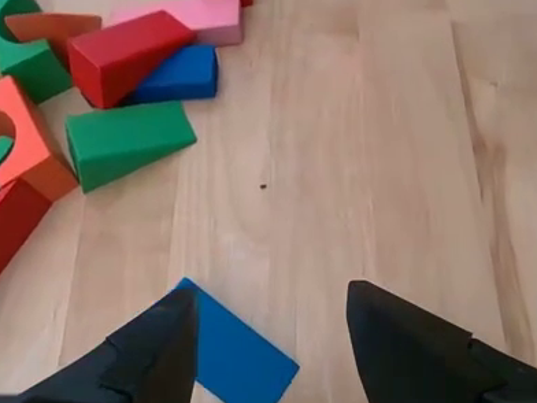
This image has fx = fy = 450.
To move the red block at (118, 52) closer to the middle of the picture, which way would it have to go, right or left?
Answer: right
If you packed items into a bag while scanning the picture left to right, would the red block at (118, 52) go in after the blue block at (245, 372)?
Answer: no
Someone meant to say 'the right one' of the green block at (121, 139) and the blue block at (245, 372), as the camera sees them, but said 'the left one' by mistake. Which did they intend, the blue block at (245, 372) or the green block at (121, 139)?
Answer: the blue block
